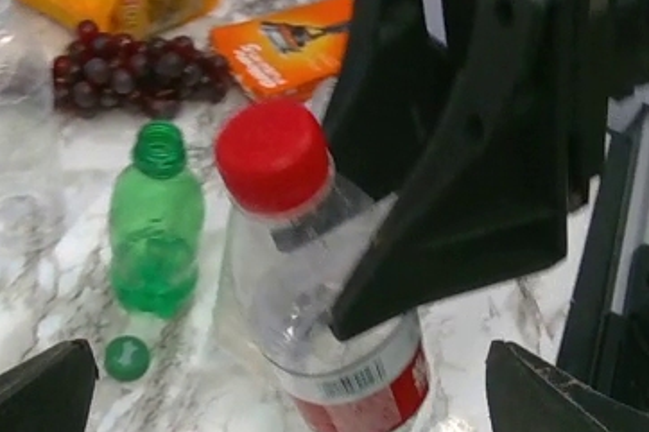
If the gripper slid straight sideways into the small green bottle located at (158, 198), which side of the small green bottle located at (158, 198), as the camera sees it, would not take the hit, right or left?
left
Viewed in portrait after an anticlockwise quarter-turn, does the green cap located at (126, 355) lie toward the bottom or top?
bottom
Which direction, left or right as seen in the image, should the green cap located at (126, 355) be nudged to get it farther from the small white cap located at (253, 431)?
left
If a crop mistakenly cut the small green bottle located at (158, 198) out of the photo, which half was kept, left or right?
right
